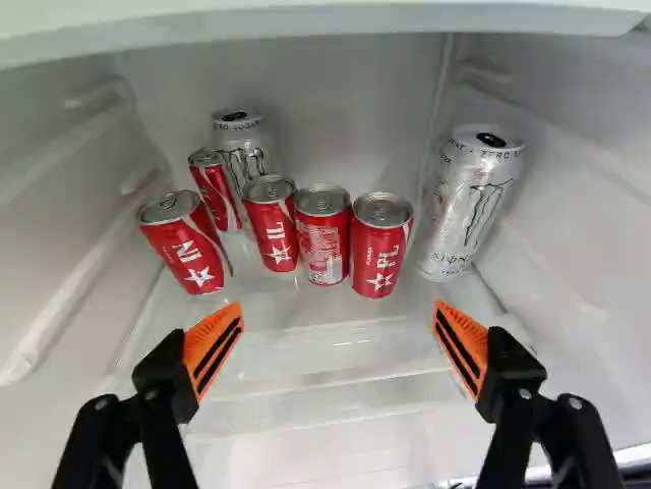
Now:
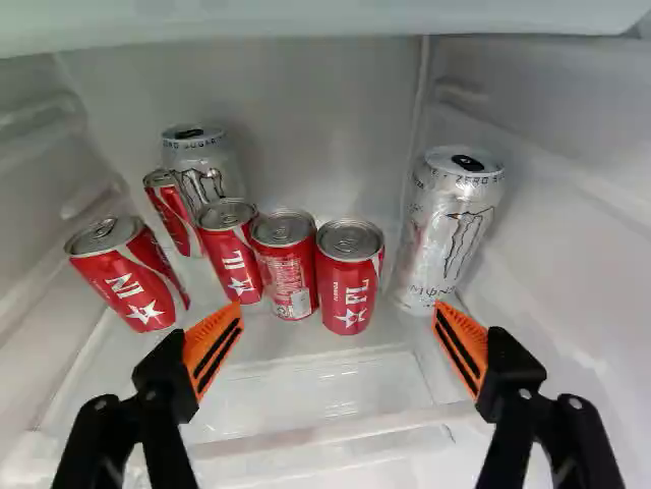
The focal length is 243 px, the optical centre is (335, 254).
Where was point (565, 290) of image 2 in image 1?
[573, 252]
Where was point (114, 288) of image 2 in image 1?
[178, 253]
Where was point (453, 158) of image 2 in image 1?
[477, 135]
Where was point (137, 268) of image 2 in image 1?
[197, 236]
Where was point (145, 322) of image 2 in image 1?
[200, 285]
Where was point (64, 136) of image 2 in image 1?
[119, 118]
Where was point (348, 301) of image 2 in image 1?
[379, 264]
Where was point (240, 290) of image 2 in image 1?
[279, 259]
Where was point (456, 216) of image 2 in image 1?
[478, 188]
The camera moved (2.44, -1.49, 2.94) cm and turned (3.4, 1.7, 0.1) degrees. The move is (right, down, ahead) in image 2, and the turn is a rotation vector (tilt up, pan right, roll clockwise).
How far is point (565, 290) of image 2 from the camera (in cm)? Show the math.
Match in image 1: (573, 252)
Lens distortion: small
With the camera's turn undone = (573, 252) rotated by (-3.4, -1.7, -0.1) degrees = (560, 266)
Parallax in y = 266 - 290 = -24 px
Pixels from centre = 266 - 254 = 12 px
Depth = (focal length * move down - pixels from centre * move ahead) / parallax = (243 * (-1.49) - 12 * 2.94) / (-24) = (-362.07 - 35.28) / (-24) = -397.35 / (-24) = 16.6 cm
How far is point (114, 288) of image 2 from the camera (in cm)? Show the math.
Match in image 1: (178, 253)
Lens distortion: small
With the camera's turn undone = (178, 253) rotated by (-3.4, -1.7, -0.1) degrees = (167, 268)
Parallax in x = 167 - 114 = 53 px
Pixels from centre = 167 - 335 = -168 px
Depth = (focal length * move right - pixels from centre * move ahead) / parallax = (243 * 2.44 - (-168) * 2.94) / 53 = (592.92 - (-493.92)) / 53 = 1086.84 / 53 = 20.5 cm
